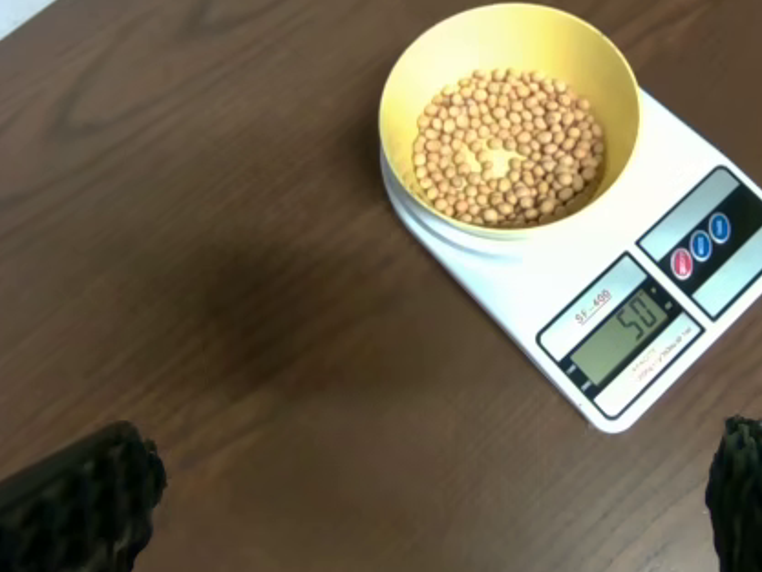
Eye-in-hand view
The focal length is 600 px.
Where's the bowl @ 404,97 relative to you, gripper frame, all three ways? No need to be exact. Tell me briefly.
The move is 17mm to the left, 11mm up and 230mm forward.
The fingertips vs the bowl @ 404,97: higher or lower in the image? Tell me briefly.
The fingertips are lower in the image.
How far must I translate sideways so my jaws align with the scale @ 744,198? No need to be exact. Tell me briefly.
Maybe 162mm to the right.
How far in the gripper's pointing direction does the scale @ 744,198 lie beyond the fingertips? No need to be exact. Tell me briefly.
224mm forward.
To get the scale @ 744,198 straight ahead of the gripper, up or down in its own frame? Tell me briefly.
Move down.
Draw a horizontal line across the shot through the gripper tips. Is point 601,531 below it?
Yes.
